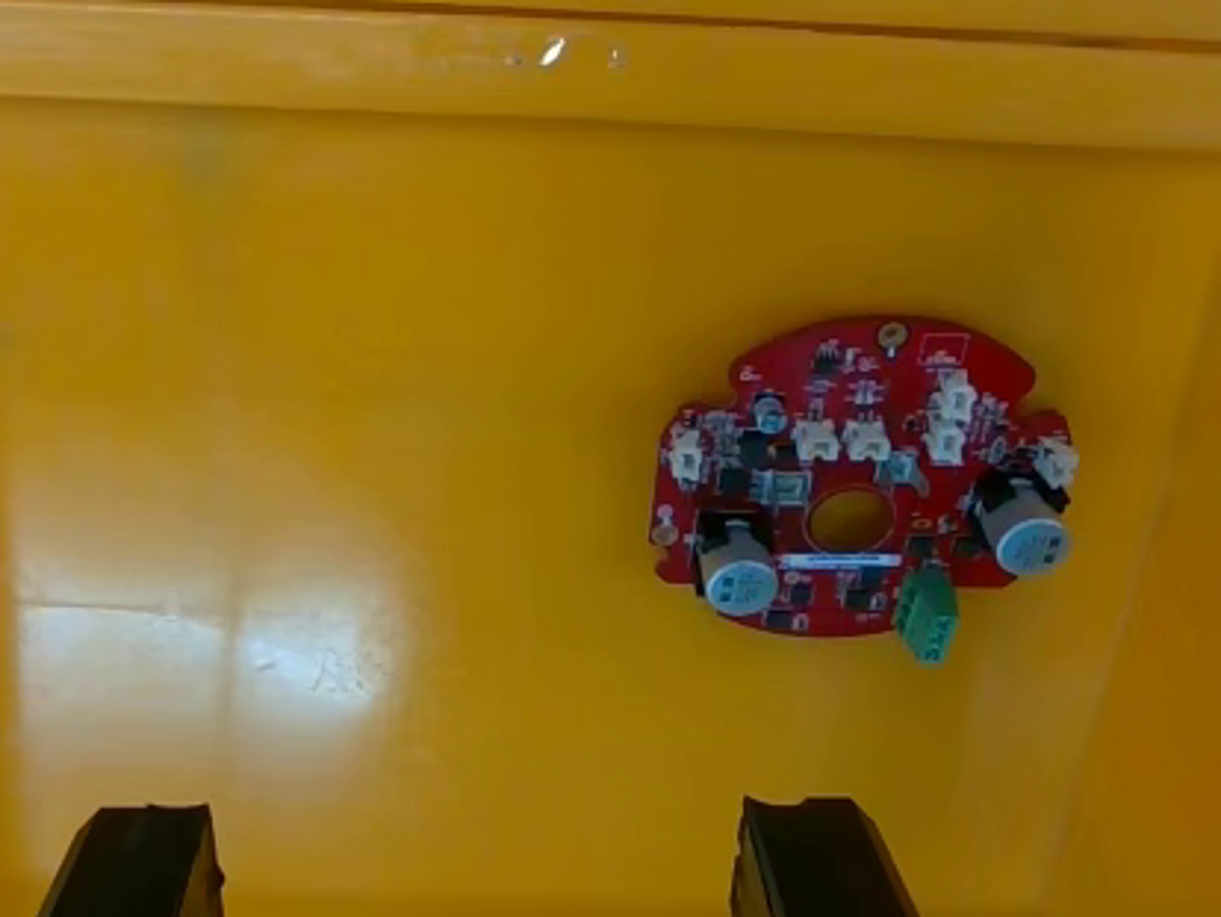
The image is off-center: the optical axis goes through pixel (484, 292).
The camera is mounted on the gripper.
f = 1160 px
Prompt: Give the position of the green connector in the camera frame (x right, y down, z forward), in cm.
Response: (10.2, 7.3, 26.5)

